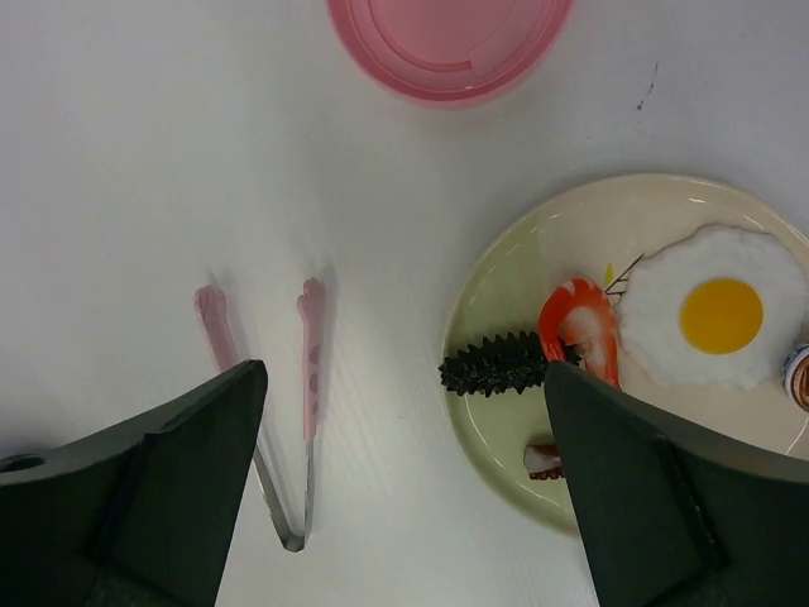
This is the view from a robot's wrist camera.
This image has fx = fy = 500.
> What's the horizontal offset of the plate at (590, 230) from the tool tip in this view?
Right 100 mm.
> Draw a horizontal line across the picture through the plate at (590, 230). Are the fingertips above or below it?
Below.
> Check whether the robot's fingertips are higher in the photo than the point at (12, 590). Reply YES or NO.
YES.
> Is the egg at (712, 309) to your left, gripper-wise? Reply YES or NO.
NO.
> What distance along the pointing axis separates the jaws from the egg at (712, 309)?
86 mm.
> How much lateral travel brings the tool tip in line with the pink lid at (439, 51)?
Right 18 mm.
